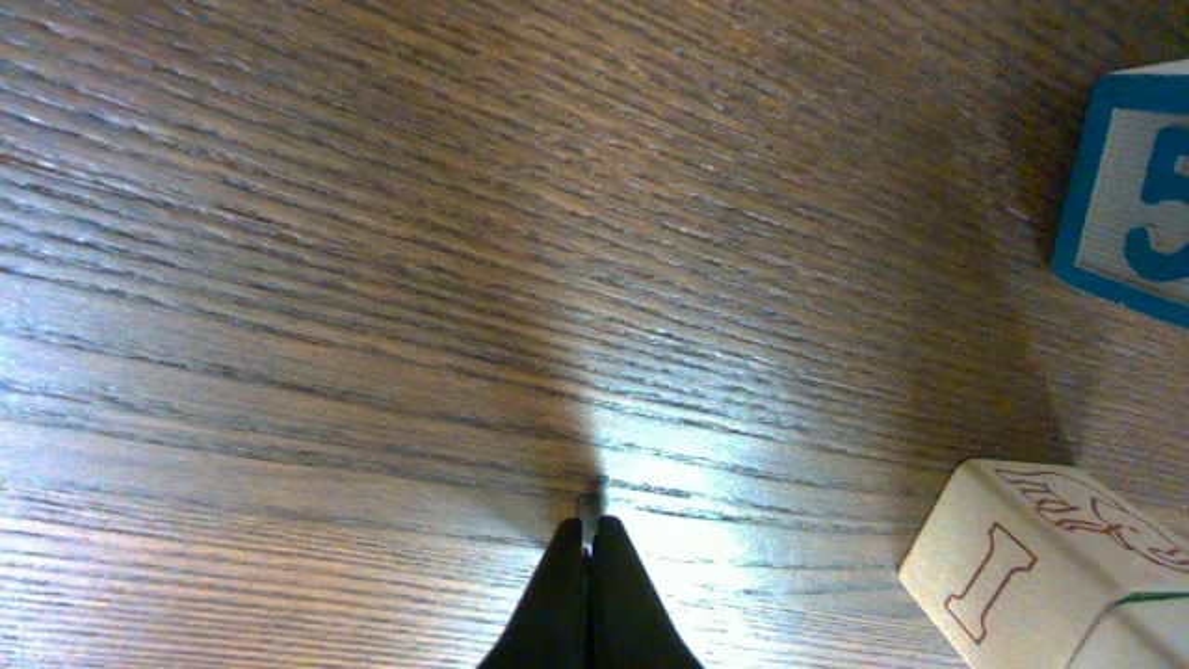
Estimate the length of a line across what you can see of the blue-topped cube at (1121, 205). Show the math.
True span ~ 3.1 cm
Edge pixels: (1121, 73), (1121, 301)
Span in the image = 301 - 73 = 228 px
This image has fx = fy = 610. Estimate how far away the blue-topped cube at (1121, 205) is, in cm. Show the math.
Distance from the camera = focal length * true span / span in the image = 610 * 3.1 / 228 = 8.3 cm
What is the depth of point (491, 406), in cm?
8.6
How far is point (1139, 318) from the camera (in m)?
0.10
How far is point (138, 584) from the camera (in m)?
0.09
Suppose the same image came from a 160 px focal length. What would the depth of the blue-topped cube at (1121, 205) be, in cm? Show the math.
Distance from the camera = focal length * true span / span in the image = 160 * 3.1 / 228 = 2.2 cm
